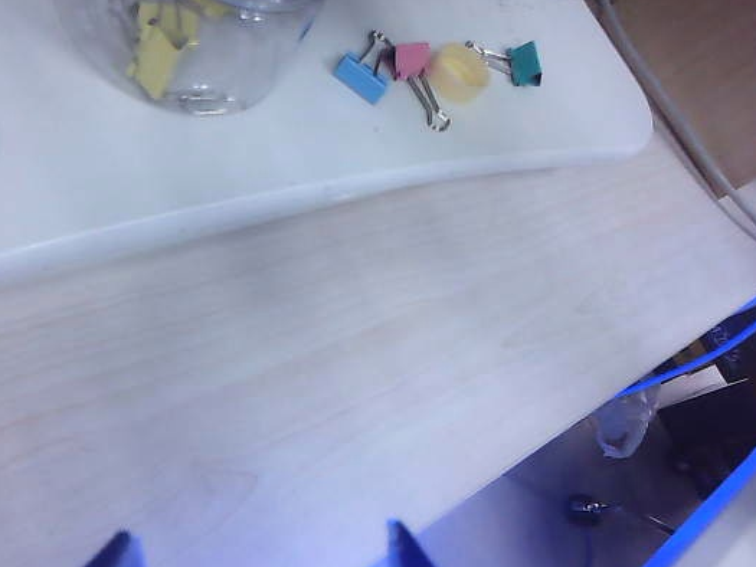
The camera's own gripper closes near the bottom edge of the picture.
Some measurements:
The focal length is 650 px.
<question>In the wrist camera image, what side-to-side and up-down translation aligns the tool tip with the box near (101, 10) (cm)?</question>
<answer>8.4 centimeters to the left and 4.7 centimeters up, roughly.</answer>
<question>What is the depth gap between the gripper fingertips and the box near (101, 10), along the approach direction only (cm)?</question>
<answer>Roughly 22.1 centimeters.</answer>
